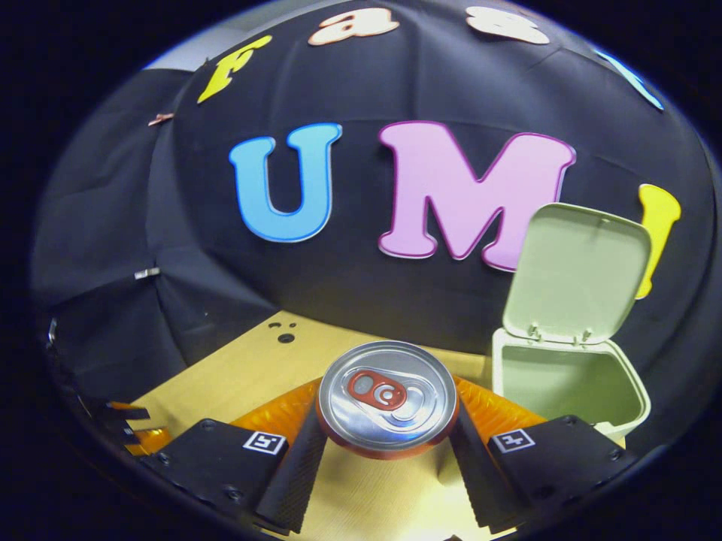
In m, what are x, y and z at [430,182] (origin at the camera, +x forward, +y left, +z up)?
(0.394, -0.121, 0.181)

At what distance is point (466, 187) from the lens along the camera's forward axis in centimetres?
37.1

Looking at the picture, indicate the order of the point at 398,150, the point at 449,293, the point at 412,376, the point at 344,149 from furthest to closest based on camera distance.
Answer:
the point at 449,293 > the point at 344,149 > the point at 398,150 > the point at 412,376

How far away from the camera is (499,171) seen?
332 mm

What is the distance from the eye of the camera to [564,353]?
0.711ft

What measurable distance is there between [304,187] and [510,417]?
0.540 metres

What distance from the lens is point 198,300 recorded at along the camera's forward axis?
30.41 inches

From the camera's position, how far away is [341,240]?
53.7 cm

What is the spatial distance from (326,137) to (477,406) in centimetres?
52.5

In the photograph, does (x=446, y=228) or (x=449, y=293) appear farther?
(x=449, y=293)

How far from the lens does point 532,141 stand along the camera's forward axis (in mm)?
277

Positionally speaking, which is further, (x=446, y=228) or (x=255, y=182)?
(x=255, y=182)

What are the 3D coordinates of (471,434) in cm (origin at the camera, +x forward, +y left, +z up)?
(6.7, -4.1, -7.3)

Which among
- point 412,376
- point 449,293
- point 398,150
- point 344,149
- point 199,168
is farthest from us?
point 199,168

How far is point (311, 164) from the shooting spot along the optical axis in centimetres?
46.4

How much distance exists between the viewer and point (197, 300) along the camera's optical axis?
77.0 cm

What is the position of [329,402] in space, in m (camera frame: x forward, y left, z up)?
(0.092, 0.015, -0.066)

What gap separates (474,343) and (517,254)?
0.293 m

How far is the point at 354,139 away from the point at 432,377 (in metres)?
0.471

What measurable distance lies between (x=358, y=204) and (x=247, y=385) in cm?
54.9

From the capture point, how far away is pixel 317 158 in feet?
1.487

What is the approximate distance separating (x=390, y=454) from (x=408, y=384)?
3.9 cm

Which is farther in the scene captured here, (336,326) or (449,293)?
(336,326)
